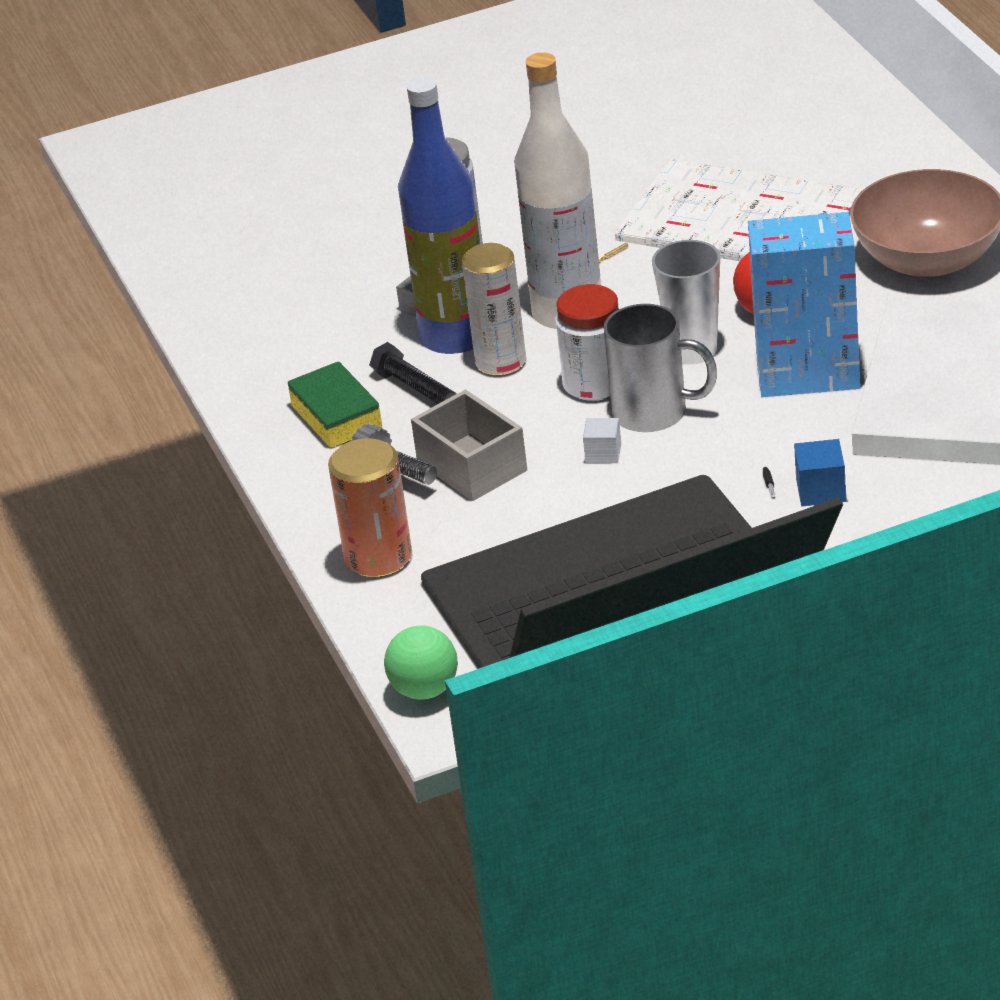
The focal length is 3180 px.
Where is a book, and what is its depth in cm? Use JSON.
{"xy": [723, 205], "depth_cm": 345.7}
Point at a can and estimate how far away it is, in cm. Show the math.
Location: (370, 507)
Endpoints: (359, 439), (382, 576)
Apparent span = sqrt((382 - 359)^2 + (576 - 439)^2) = 139 px
Real span: about 13.4 cm
Distance from the camera = focal length * real span / apparent span = 3180 * 13.4 / 139 = 306.6 cm
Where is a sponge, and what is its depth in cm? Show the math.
Location: (333, 403)
Endpoints: (303, 417), (366, 390)
Apparent span = sqrt((366 - 303)^2 + (417 - 390)^2) = 69 px
Real span: about 7.0 cm
Distance from the camera = focal length * real span / apparent span = 3180 * 7.0 / 69 = 322.6 cm
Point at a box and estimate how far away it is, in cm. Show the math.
Location: (804, 304)
Endpoints: (799, 216), (811, 392)
Apparent span = sqrt((811 - 799)^2 + (392 - 216)^2) = 176 px
Real span: about 18.3 cm
Distance from the camera = focal length * real span / apparent span = 3180 * 18.3 / 176 = 330.6 cm
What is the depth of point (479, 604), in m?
2.959
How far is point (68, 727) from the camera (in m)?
3.956
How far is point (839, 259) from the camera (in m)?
3.088
